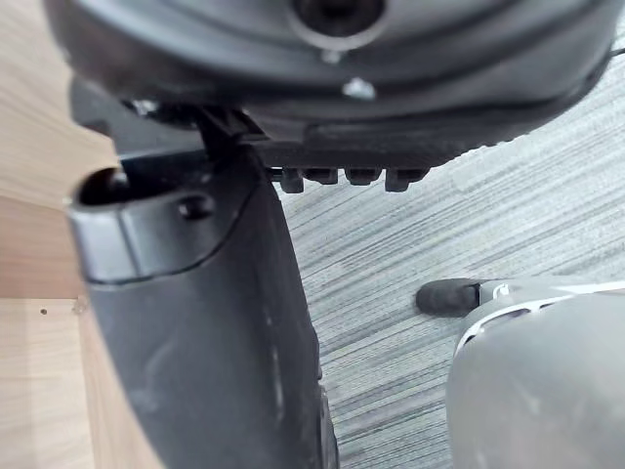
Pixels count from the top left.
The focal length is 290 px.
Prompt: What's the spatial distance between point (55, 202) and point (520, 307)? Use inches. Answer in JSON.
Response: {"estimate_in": 23.1}

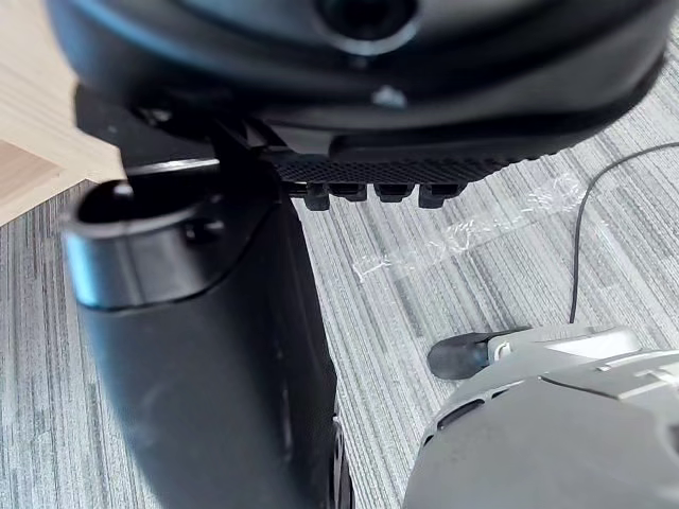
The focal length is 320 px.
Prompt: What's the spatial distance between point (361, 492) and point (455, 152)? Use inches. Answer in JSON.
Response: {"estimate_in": 24.5}

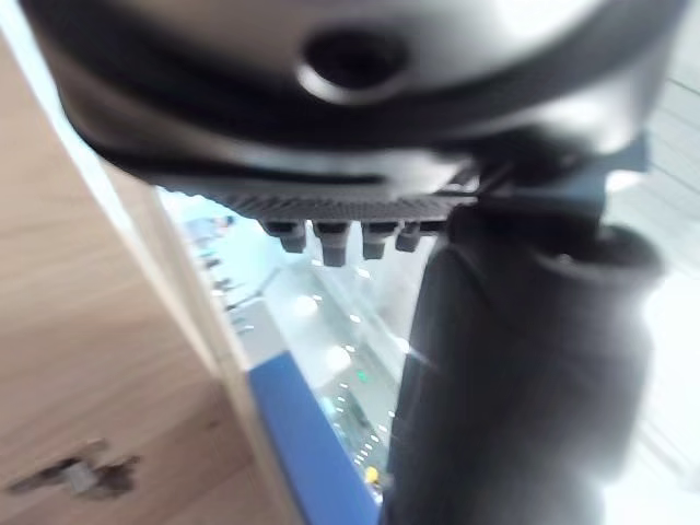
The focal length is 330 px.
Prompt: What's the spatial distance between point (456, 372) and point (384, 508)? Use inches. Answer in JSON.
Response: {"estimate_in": 1.9}

